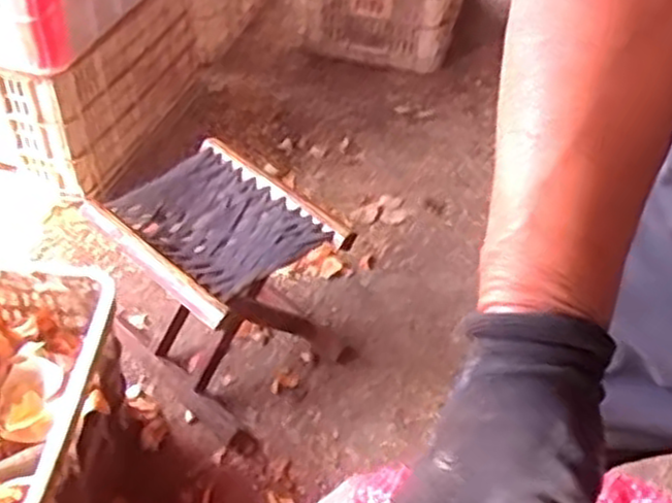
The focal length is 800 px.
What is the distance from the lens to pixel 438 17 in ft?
6.252

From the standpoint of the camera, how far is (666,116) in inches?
12.94

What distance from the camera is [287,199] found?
116.6 centimetres

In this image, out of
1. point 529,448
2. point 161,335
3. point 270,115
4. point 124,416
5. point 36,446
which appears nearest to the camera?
point 529,448

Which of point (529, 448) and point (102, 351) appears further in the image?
point (102, 351)

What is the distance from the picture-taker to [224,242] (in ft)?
3.696

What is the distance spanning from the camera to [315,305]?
139.7 cm

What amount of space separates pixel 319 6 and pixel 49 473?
57.25 inches

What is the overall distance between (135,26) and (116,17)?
0.087m

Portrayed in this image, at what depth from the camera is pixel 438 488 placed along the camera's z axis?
27.7 cm

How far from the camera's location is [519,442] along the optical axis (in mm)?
273

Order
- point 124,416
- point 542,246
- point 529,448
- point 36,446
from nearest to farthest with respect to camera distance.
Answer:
point 529,448
point 542,246
point 36,446
point 124,416

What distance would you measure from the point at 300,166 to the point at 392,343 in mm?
508

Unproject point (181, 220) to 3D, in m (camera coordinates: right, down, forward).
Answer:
(-0.222, -0.045, 1.148)

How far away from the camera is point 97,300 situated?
3.261ft

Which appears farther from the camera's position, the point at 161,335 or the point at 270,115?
the point at 270,115

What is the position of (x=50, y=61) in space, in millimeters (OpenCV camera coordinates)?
(-451, -301, 1263)

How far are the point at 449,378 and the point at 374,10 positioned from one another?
1026 millimetres

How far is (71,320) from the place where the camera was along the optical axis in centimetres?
107.0

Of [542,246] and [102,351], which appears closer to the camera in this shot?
[542,246]

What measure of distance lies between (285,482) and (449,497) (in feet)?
2.993

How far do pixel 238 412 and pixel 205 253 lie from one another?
0.911 ft

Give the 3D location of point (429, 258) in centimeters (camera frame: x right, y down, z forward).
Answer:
(17.6, 1.3, 150.7)
